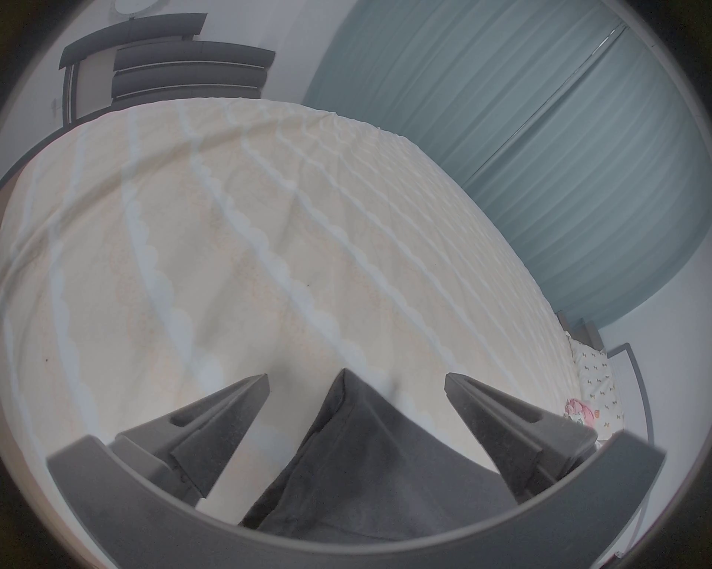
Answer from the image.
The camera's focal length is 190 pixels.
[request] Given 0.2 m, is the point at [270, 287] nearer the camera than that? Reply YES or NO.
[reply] YES
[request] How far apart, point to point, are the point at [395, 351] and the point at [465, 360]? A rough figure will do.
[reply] distance from the point at [395, 351] to the point at [465, 360] is roughly 0.11 m
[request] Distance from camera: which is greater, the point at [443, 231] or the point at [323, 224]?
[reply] Of the point at [443, 231] and the point at [323, 224], the camera is farther from the point at [443, 231].
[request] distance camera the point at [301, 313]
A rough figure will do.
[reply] Along the camera's viewing axis, the point at [301, 313] is 0.13 m out.
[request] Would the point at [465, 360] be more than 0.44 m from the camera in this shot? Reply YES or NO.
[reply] NO
